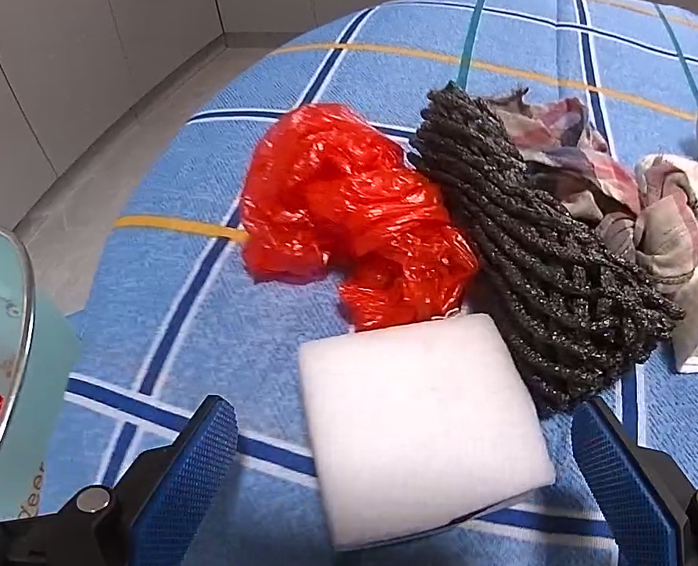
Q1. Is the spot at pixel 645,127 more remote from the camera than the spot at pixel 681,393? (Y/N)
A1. Y.

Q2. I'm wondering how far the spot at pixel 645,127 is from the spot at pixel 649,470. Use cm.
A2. 21.9

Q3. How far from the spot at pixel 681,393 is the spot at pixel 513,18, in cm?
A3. 28.1

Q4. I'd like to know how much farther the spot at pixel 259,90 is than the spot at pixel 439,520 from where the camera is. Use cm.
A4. 15.8

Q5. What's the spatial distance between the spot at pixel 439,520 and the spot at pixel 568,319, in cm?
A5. 6.1

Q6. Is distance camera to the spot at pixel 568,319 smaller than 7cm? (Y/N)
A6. N.

